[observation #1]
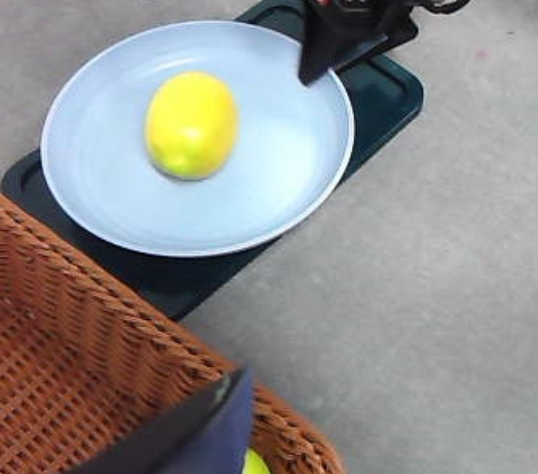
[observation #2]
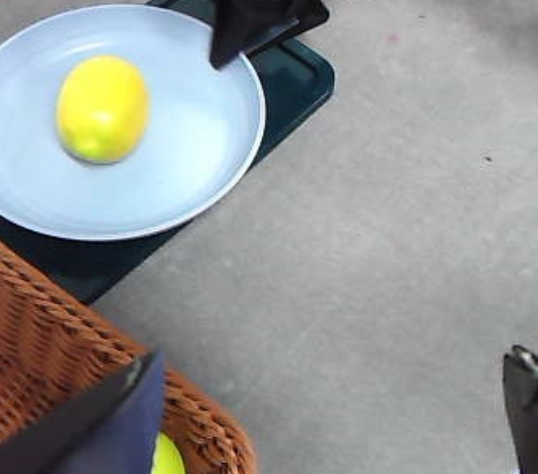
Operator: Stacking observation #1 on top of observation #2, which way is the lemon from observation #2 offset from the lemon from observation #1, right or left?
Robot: left
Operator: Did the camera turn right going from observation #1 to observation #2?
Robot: yes
